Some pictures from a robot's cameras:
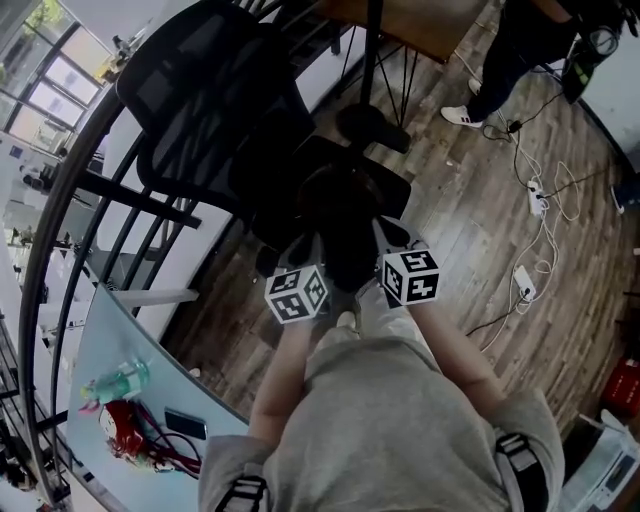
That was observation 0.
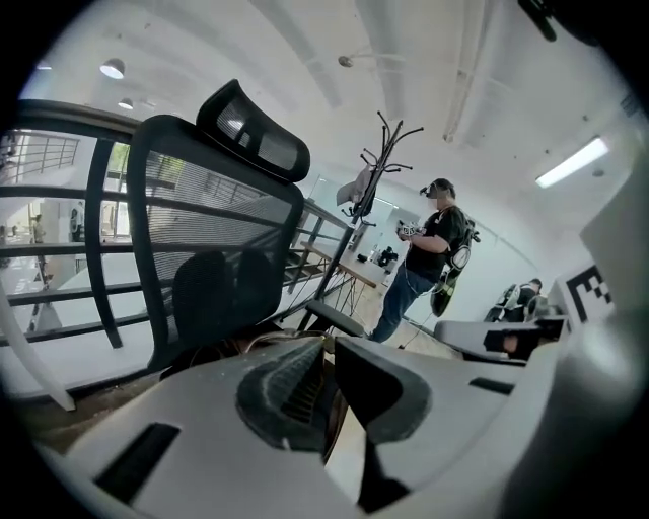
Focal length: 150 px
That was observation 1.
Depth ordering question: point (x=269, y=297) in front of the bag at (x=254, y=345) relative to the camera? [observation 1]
No
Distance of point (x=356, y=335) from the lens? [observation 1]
50.5 cm, roughly.
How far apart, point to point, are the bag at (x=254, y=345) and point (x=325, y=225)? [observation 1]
Straight line: 162.3 cm.
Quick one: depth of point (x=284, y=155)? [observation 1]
I'd say 40.9 cm.
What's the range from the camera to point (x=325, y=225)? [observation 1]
That's 180.9 cm.
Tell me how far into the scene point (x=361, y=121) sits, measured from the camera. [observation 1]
Estimated at 264.2 cm.
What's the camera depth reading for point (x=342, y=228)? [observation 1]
192.6 cm.
